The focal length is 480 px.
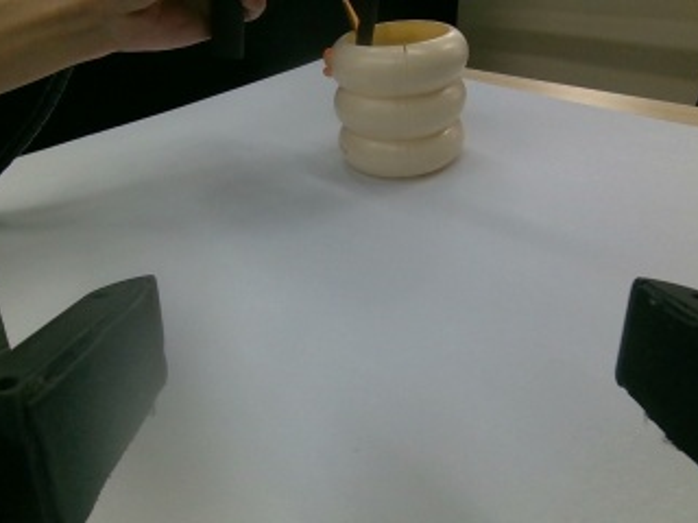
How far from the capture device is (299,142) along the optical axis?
45.4cm

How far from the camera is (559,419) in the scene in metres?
0.19

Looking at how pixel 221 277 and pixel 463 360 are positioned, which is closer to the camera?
pixel 463 360

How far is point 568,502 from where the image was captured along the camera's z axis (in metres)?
0.17

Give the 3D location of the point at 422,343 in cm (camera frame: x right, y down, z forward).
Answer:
(3.6, 4.0, 23.5)

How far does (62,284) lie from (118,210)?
0.09m

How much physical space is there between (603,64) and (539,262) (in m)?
1.40

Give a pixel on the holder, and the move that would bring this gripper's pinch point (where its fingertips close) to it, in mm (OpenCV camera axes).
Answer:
(402, 99), offset (29, -120, 219)

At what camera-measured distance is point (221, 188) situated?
0.40 m

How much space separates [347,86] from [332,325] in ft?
0.61

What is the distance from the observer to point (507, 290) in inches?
10.16

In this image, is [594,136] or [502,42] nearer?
[594,136]

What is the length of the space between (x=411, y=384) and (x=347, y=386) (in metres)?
0.03

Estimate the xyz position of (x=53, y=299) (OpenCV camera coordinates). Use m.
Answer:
(-0.187, 0.024, 0.297)

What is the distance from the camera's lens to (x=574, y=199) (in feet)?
1.05

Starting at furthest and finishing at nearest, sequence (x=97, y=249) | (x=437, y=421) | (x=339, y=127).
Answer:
(x=339, y=127) → (x=97, y=249) → (x=437, y=421)

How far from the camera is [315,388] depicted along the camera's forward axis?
0.724ft

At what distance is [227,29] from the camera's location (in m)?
0.33
